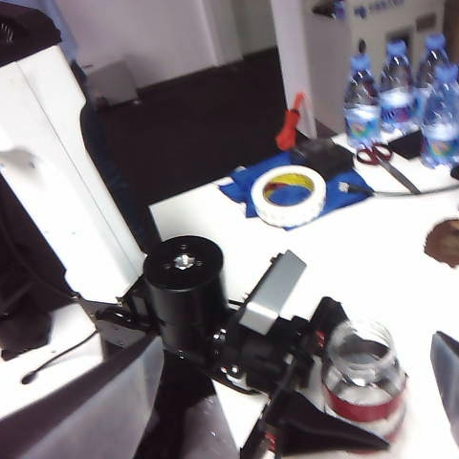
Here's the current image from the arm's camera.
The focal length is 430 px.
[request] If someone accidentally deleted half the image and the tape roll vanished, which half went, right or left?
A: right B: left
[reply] A
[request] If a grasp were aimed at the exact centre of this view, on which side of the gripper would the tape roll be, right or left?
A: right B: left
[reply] A
